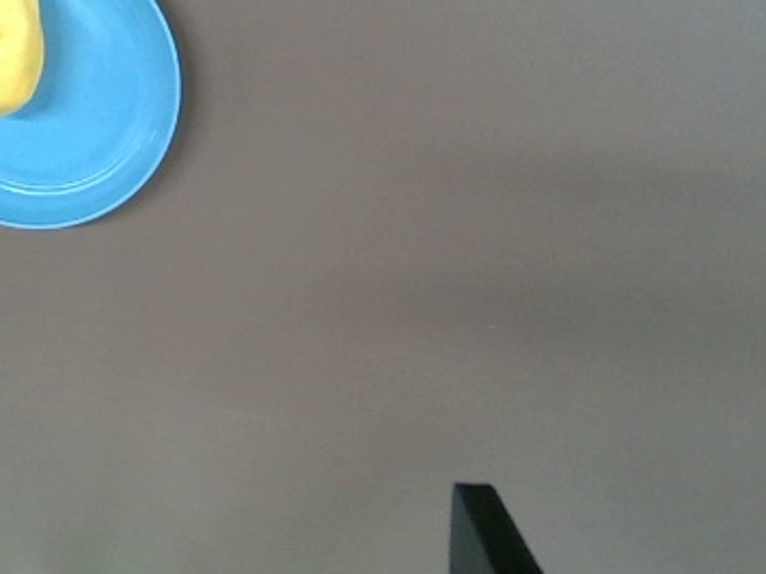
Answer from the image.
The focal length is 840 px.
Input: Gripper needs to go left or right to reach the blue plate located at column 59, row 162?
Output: left
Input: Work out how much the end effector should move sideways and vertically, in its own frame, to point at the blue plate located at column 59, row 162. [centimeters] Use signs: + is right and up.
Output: (-12.7, 3.6)
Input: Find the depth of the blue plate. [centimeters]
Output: 56.7
